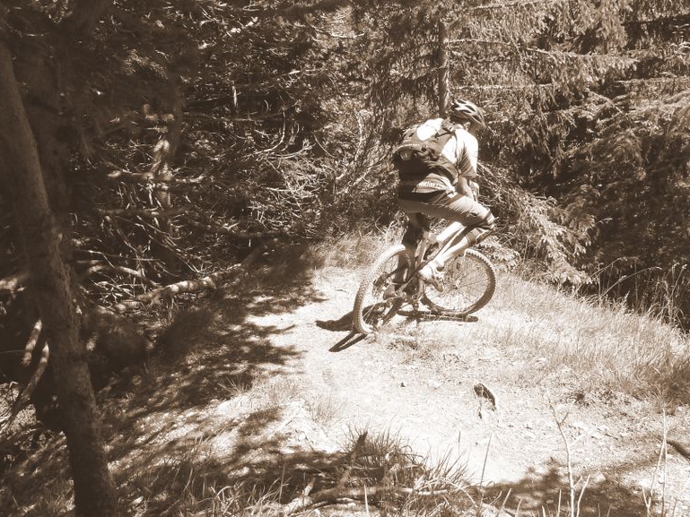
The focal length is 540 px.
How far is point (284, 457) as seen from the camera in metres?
3.87

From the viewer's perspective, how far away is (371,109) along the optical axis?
28.7 ft

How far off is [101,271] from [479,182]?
581 centimetres

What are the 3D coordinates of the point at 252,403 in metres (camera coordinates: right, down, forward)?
(-0.81, 1.27, 4.73)

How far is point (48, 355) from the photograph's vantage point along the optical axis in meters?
4.62

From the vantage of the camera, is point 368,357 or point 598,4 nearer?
point 368,357

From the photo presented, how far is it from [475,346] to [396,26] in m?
3.49

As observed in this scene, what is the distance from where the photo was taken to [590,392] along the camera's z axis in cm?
474

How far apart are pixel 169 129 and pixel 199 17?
130 centimetres

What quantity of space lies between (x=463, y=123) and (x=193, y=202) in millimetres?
3790

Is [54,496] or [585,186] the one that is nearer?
[54,496]

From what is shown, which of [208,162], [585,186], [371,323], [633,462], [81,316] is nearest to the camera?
[633,462]

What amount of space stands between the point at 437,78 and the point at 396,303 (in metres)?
3.28

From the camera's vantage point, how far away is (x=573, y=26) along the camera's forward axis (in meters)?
7.68

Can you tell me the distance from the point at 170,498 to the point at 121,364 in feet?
9.36

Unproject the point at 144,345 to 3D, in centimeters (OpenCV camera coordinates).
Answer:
(-219, 95, 589)

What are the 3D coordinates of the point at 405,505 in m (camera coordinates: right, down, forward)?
(0.32, 1.32, 2.87)

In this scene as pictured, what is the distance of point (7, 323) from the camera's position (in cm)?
540

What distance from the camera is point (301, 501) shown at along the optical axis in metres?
3.01

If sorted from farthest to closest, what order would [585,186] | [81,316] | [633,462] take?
[585,186] → [81,316] → [633,462]

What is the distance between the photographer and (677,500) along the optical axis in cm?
346

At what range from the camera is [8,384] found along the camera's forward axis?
5.89 m

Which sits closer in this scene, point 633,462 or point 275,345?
point 633,462
